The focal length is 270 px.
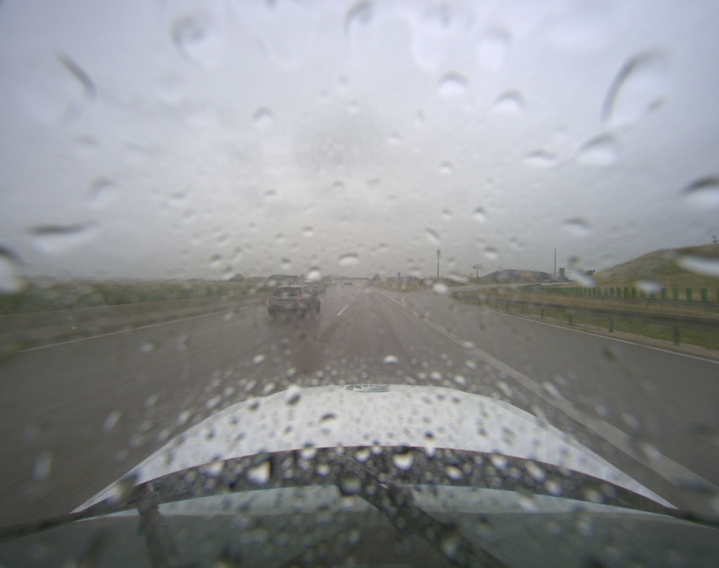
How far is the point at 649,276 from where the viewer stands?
5208 centimetres

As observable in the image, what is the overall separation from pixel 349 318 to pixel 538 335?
23.5 feet

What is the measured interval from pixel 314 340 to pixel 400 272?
52274 millimetres

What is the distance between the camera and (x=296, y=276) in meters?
10.1

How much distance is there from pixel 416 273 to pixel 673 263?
53481mm

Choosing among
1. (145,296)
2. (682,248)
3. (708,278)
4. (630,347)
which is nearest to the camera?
(630,347)

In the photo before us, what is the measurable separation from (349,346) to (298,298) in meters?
4.27

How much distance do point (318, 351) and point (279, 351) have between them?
4.35 metres

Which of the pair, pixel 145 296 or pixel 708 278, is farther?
pixel 708 278

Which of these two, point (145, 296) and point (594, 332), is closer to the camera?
point (594, 332)

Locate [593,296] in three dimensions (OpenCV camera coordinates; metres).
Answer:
(17.47, 1.06, 20.55)

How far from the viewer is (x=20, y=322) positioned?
7632 millimetres

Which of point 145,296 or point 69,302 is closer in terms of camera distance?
point 69,302

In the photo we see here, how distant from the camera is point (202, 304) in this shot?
15968 mm

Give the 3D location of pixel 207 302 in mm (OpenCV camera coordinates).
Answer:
(-9666, 1238, 16605)

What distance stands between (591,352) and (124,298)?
1588 centimetres

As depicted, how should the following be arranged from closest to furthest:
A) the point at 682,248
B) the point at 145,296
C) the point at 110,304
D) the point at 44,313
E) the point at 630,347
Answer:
the point at 630,347
the point at 44,313
the point at 110,304
the point at 145,296
the point at 682,248

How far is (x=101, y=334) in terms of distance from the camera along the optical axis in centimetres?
857

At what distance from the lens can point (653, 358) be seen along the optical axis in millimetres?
5285

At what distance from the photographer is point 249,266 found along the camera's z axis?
32.0 ft

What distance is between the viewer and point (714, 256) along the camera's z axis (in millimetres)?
55177

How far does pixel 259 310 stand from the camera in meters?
9.83

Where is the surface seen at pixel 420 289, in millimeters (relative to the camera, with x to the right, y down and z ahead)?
(12046, 1422, 57940)
